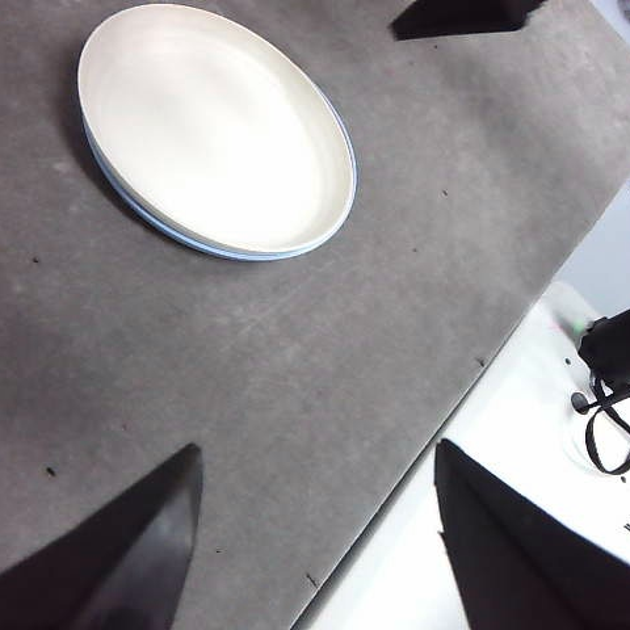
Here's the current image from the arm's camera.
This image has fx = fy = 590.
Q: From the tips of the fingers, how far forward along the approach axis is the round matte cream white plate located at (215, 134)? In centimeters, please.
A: Approximately 35.7 centimeters.
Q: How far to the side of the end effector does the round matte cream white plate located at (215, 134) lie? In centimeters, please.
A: 7.9 centimeters to the left.
